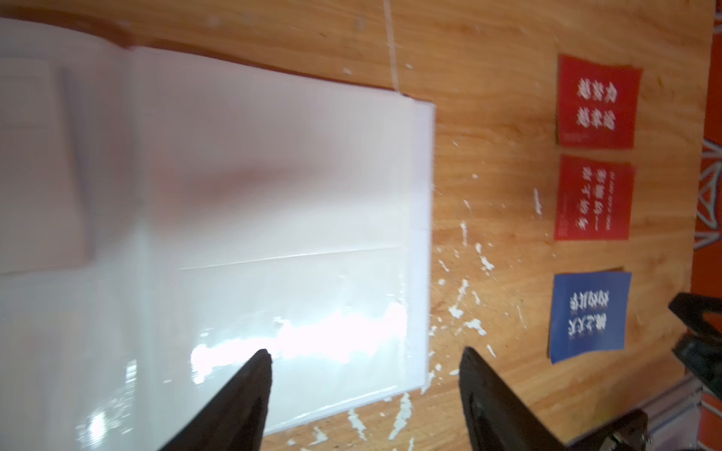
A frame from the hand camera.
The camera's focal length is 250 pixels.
Question: Along the horizontal axis, is the gripper to the left of the sleeved red card seen at <598, 93>?
Answer: yes

Question: To close up the space between the gripper and the blue card seen at <590, 295>, which way should the gripper move sideways?
Answer: right

Question: Along the gripper's pointing axis, does a displacement of 400 millimeters bring the fingertips beyond the plane level with the sleeved red card seen at <598, 93>?
Answer: yes

Question: Compared to the blue card seen at <590, 295>, is the sleeved red card seen at <598, 93> down or up on screen?
Answer: up

